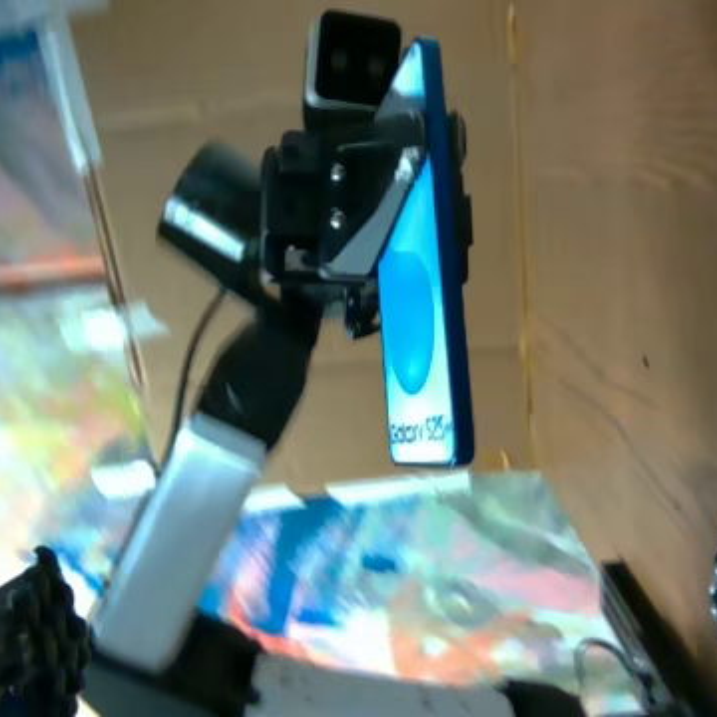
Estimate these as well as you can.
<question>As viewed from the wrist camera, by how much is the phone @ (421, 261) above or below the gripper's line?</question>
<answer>Up: 0.006 metres.</answer>
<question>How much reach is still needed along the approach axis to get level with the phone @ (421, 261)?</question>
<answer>0.150 metres.</answer>
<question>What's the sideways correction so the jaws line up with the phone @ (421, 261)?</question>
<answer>Right: 0.016 metres.</answer>
